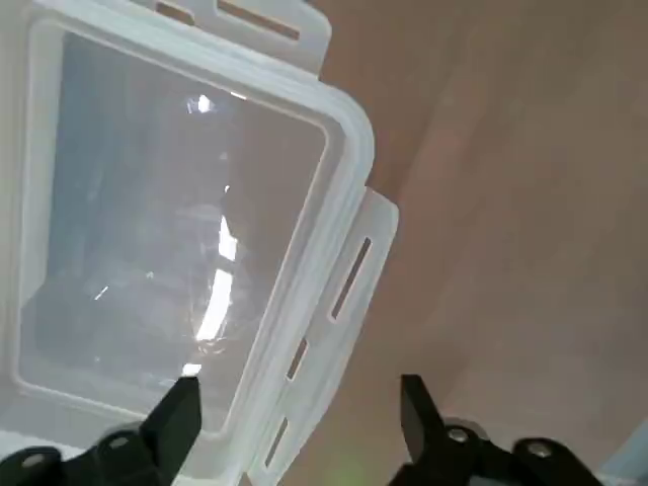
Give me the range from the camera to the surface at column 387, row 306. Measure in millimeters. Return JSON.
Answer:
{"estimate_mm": 313}
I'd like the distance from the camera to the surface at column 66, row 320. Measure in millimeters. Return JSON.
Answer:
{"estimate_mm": 301}
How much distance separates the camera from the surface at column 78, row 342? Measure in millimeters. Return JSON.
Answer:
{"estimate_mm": 311}
